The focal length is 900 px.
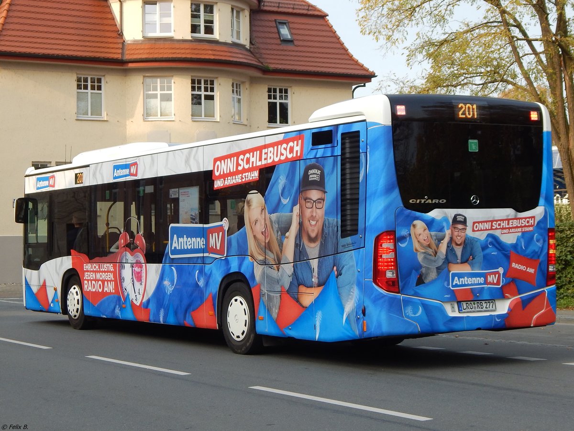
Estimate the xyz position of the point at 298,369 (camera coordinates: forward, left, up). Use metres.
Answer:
(10.48, -0.14, -1.80)

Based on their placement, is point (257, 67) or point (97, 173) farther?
point (257, 67)

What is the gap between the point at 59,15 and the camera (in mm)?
37094

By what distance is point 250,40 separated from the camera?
40.3m

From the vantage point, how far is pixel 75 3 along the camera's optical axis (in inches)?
1489

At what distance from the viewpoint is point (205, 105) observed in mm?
37531

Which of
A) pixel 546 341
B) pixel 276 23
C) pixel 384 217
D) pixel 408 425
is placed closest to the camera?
pixel 408 425

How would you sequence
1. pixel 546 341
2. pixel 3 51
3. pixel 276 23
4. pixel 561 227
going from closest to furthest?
pixel 546 341 → pixel 561 227 → pixel 3 51 → pixel 276 23

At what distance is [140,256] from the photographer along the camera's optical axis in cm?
1436

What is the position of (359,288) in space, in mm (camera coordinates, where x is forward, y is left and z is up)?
(9805, -790, -790)

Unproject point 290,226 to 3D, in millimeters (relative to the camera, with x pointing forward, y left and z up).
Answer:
(10953, -38, -131)

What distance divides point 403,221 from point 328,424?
3.20 meters

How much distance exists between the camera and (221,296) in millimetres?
12391

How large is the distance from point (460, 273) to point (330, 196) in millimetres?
1697

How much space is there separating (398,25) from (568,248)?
7869 mm

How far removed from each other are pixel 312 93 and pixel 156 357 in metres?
30.2

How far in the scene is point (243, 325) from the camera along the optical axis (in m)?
12.0

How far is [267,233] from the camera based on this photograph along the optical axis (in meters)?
11.4

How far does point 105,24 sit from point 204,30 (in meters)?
4.28

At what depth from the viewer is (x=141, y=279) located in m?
14.3

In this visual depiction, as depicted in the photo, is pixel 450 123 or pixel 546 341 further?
pixel 546 341

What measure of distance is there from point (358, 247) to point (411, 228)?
0.61 m

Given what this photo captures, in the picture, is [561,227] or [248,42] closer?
[561,227]
